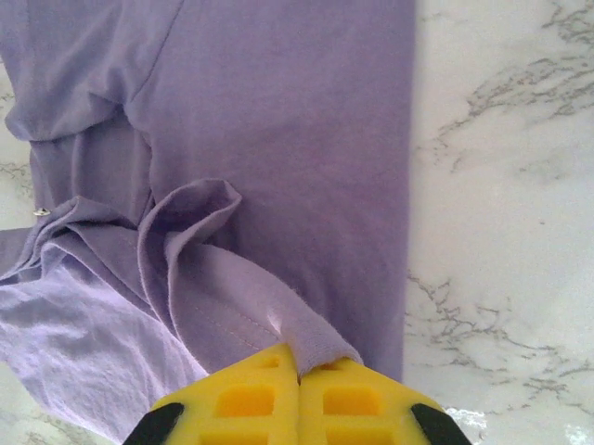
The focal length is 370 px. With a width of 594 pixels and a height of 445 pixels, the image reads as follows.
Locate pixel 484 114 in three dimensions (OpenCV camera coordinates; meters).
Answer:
(0.076, -0.045, 0.146)

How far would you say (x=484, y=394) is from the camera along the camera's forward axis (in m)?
0.160

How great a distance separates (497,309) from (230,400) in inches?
5.03

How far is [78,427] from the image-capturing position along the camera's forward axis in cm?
27.0

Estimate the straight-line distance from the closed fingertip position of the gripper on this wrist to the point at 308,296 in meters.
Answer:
0.083

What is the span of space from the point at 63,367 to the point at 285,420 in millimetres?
214

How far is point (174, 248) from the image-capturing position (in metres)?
0.147

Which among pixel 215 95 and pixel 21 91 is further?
pixel 21 91

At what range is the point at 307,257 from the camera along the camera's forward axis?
0.176 meters

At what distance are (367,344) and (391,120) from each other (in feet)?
0.335

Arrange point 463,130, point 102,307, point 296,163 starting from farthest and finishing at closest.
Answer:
point 102,307 > point 296,163 > point 463,130

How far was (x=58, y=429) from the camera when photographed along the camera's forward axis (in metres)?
0.281

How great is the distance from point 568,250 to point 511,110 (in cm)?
5.9

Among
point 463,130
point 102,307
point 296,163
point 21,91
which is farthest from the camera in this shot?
point 21,91

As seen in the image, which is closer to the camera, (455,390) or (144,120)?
(455,390)

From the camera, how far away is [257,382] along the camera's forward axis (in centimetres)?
7.2

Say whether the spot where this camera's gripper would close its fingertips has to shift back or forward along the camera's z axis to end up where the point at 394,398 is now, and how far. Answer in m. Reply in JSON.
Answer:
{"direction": "back", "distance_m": 0.027}

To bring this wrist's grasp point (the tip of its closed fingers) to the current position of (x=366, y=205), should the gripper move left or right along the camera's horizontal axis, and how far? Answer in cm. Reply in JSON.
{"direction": "right", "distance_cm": 3.1}

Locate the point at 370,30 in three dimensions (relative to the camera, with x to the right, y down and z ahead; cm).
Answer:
(3.2, -8.4, 15.5)

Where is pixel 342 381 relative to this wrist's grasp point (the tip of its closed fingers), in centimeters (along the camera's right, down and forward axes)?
(0.8, -0.5, -2.1)

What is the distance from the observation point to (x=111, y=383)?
0.202m

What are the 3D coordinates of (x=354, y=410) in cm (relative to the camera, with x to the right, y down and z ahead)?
(1.1, 3.7, 7.3)

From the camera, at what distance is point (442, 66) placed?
0.150 metres

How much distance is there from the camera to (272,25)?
0.168 meters

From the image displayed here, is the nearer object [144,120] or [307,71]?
[307,71]

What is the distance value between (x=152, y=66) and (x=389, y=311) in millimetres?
172

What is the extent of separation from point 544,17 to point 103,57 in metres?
0.209
